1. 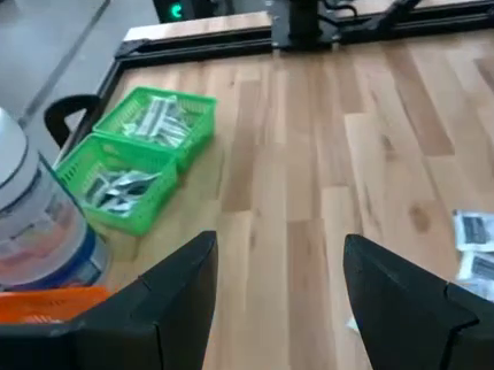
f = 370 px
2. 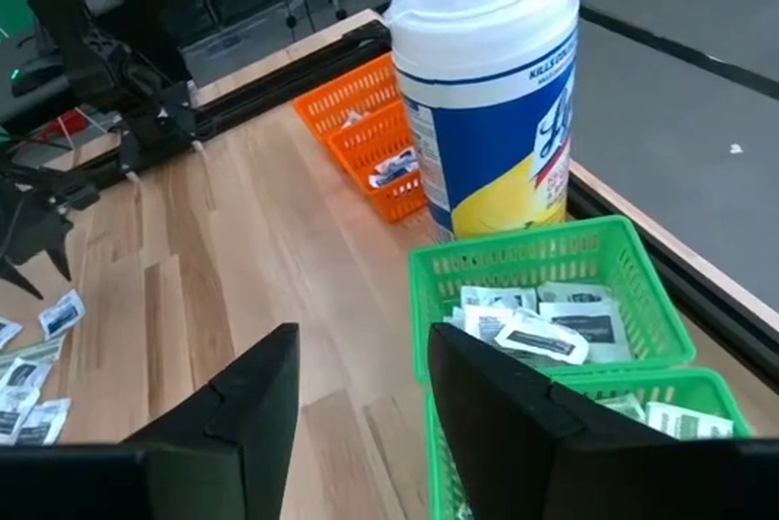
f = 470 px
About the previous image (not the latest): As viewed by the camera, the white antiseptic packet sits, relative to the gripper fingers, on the right.
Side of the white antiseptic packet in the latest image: right.
